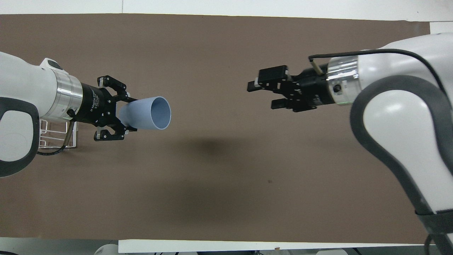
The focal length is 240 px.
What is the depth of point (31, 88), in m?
0.352
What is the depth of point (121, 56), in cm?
87.3
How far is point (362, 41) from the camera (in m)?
0.883
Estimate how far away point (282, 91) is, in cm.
47.5
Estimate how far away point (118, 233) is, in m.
0.810
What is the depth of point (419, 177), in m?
0.261
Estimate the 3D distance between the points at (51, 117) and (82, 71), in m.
0.558
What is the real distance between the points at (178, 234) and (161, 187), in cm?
16.8
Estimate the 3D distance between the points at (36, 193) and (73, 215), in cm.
14.5
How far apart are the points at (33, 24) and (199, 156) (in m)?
0.780
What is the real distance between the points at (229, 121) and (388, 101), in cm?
60.9
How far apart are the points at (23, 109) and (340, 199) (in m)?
0.887
